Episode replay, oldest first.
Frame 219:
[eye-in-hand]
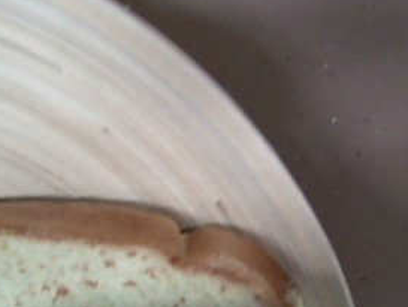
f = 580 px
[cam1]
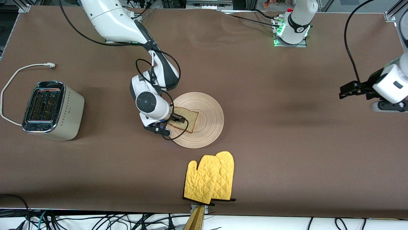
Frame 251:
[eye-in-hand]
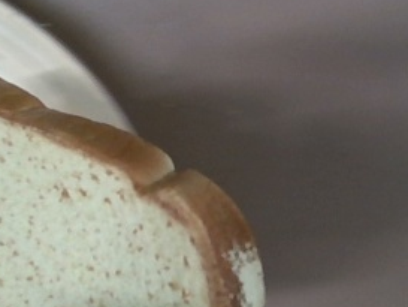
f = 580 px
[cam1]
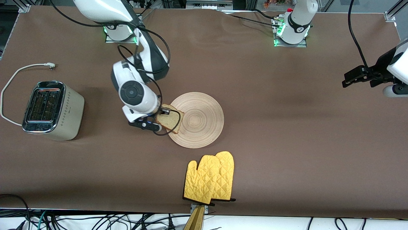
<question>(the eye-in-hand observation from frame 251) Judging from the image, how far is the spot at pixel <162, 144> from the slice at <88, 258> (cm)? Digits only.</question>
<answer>15.4</answer>
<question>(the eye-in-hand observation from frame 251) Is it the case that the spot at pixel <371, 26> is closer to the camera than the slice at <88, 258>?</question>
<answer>no</answer>
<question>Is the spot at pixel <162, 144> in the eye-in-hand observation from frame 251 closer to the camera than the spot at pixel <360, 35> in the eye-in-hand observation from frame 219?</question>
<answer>no</answer>
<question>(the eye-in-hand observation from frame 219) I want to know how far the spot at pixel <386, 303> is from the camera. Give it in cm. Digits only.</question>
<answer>19.0</answer>
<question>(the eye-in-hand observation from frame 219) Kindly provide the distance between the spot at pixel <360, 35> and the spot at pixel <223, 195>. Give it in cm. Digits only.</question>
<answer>6.3</answer>
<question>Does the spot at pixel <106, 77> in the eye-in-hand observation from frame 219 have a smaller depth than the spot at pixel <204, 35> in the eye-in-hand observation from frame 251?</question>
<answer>yes</answer>
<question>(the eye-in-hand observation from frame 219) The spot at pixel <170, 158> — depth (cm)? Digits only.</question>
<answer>15.3</answer>
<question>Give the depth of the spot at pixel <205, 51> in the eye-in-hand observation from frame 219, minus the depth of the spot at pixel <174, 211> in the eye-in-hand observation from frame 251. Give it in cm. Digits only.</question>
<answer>3.7</answer>
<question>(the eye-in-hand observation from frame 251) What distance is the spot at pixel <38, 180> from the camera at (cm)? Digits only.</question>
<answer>16.2</answer>
